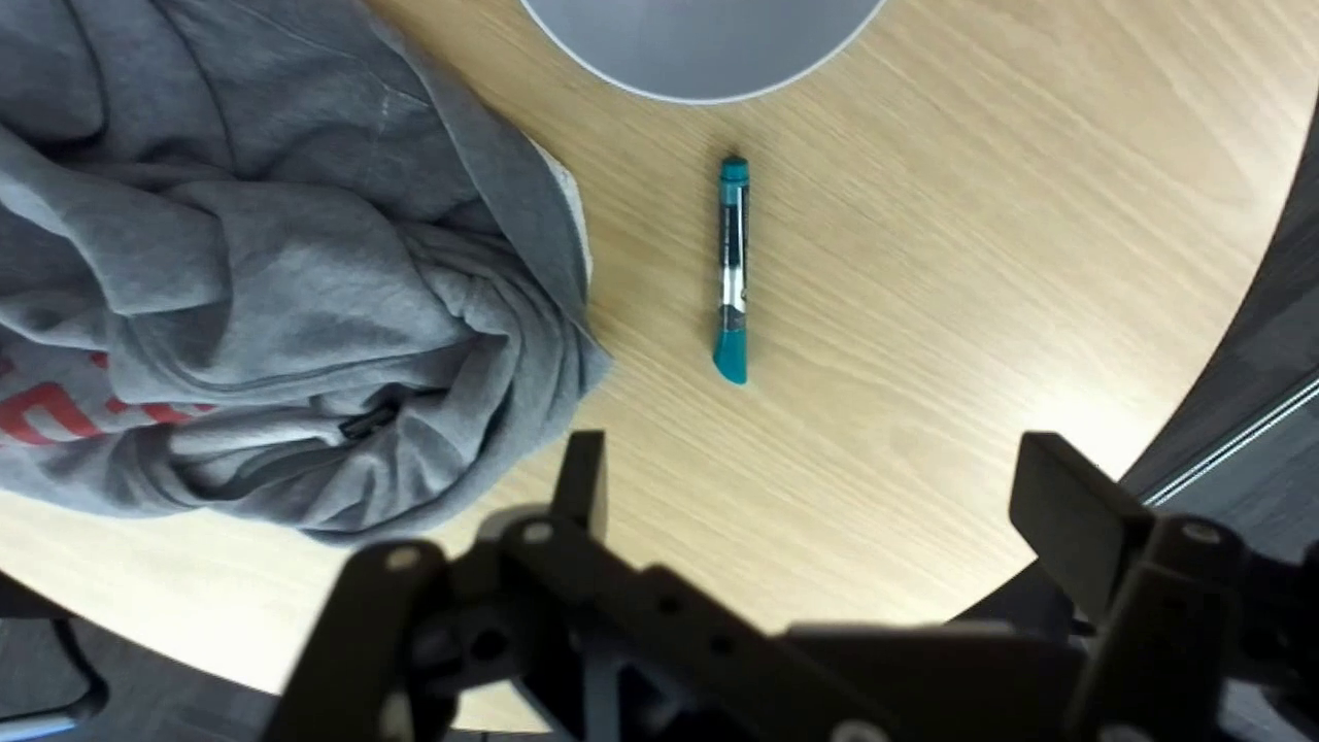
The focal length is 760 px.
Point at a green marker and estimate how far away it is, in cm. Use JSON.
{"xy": [732, 269], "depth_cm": 41.6}
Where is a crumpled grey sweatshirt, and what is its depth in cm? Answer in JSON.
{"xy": [290, 278], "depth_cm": 34.4}
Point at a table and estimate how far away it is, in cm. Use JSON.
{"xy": [927, 310], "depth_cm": 44.3}
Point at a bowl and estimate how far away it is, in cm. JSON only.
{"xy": [706, 46], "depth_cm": 33.5}
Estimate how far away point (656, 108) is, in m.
0.385
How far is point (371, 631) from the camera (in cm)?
9.3
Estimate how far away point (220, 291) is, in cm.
33.2
